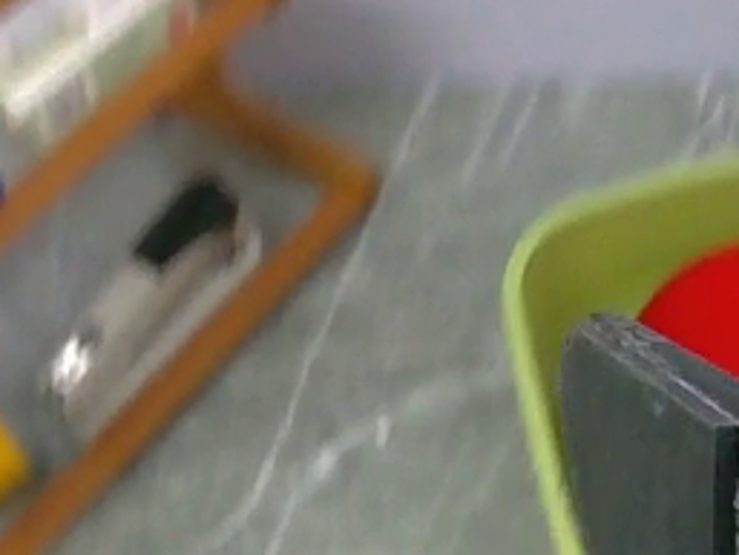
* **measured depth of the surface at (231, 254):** 0.685 meters.
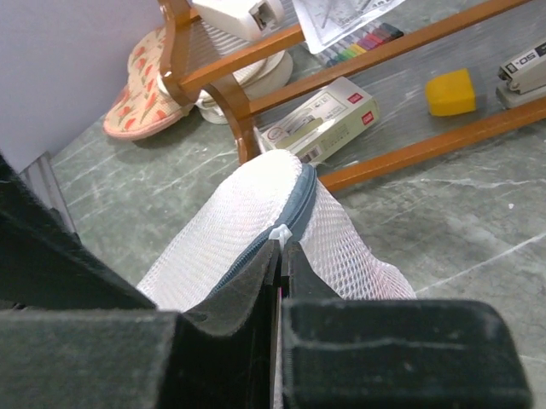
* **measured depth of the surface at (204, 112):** 0.551 meters.
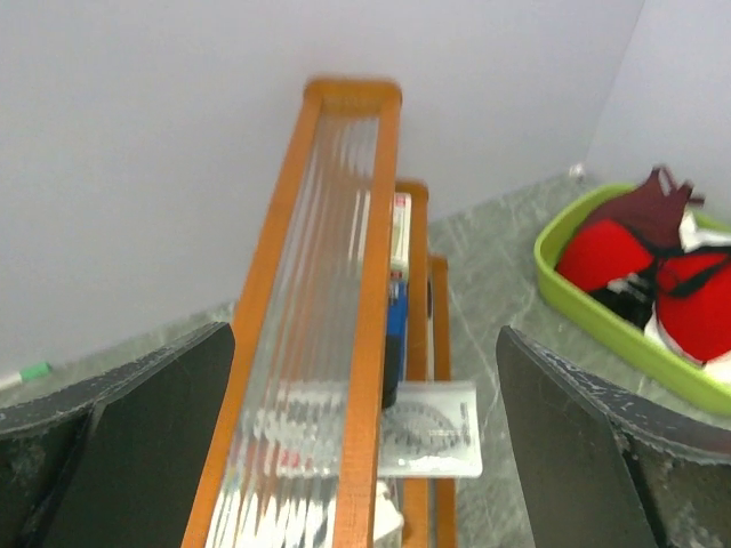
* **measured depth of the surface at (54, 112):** 0.470 meters.
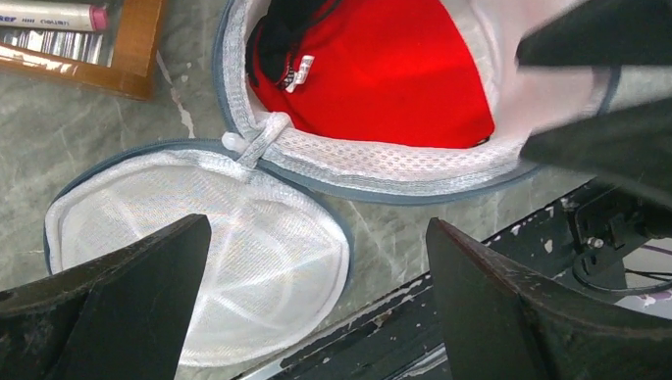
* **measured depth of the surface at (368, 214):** 0.312 meters.
